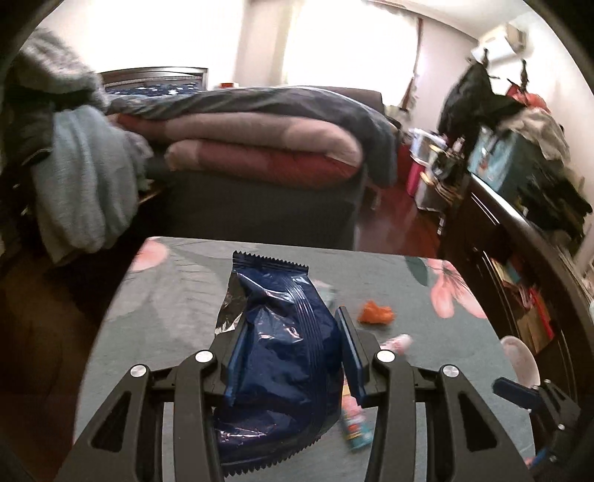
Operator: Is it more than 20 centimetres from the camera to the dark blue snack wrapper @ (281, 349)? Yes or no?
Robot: No.
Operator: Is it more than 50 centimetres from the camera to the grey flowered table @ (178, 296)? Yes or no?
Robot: No.
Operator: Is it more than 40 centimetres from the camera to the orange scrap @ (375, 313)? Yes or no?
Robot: No.
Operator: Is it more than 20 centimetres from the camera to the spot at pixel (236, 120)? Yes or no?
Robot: Yes.
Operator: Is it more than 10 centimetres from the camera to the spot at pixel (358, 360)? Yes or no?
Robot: No.
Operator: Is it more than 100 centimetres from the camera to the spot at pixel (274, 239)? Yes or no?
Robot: No.
